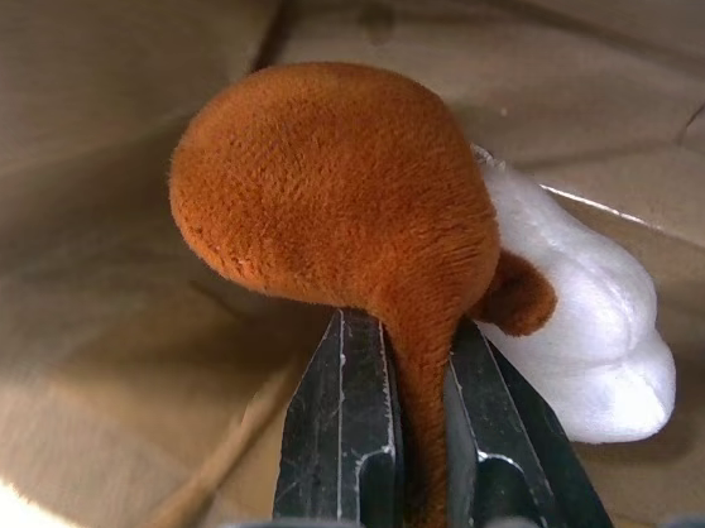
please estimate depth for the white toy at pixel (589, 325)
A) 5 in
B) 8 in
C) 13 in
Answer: A
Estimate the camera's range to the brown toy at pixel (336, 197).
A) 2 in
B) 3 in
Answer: B
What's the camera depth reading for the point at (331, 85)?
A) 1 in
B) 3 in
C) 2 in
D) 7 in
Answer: B
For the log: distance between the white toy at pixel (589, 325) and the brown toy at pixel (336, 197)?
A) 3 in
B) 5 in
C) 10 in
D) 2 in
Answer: A
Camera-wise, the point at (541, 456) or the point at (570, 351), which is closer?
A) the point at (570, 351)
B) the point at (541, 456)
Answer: B
